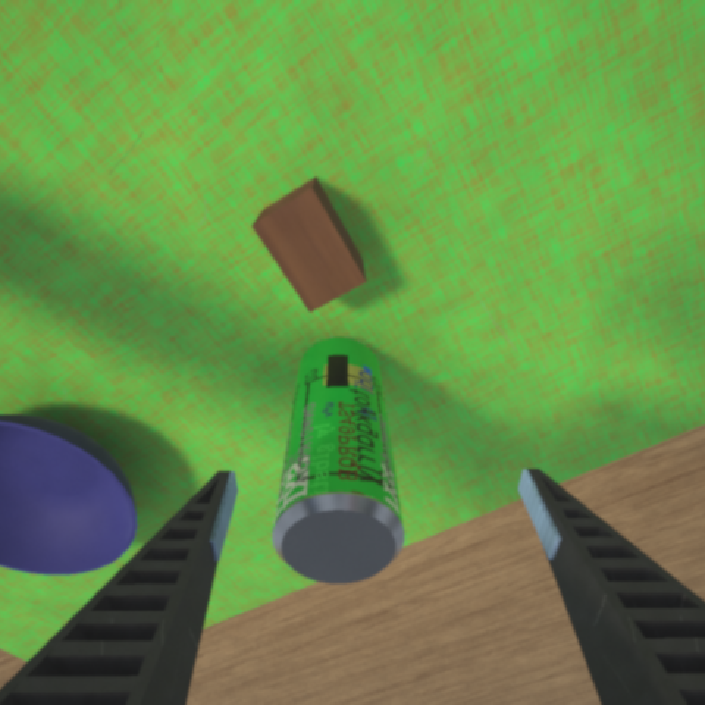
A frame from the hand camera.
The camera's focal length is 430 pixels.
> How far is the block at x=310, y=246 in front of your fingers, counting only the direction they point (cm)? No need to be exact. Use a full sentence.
The block at x=310, y=246 lies ahead of the gripper tips, along the gripper axis, by 10 centimeters.
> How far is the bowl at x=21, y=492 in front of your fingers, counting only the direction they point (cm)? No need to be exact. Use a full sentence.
The bowl at x=21, y=492 lies ahead of the gripper tips, along the gripper axis, by 13 centimeters.
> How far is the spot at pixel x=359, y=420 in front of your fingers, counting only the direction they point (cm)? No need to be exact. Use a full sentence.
The spot at pixel x=359, y=420 lies ahead of the gripper tips, along the gripper axis, by 6 centimeters.
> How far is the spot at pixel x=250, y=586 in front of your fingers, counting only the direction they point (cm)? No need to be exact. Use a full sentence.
The spot at pixel x=250, y=586 lies ahead of the gripper tips, along the gripper axis, by 14 centimeters.
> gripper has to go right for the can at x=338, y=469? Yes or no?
No.
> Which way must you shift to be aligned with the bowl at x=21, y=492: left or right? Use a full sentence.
Horizontally, the bowl at x=21, y=492 is offset from the gripper to the left.
